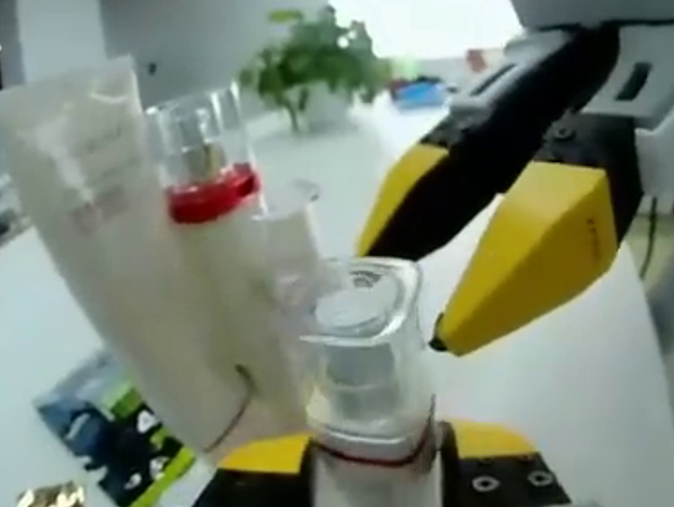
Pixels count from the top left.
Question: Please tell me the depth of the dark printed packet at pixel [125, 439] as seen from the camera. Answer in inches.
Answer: 7.4 inches

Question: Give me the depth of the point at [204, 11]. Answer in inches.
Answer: 96.6 inches

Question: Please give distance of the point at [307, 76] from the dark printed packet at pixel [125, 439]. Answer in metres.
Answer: 0.846 metres

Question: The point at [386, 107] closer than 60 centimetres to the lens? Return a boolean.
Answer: false

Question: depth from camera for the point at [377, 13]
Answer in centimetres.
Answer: 206.6 centimetres

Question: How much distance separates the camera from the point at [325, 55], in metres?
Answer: 0.830 metres

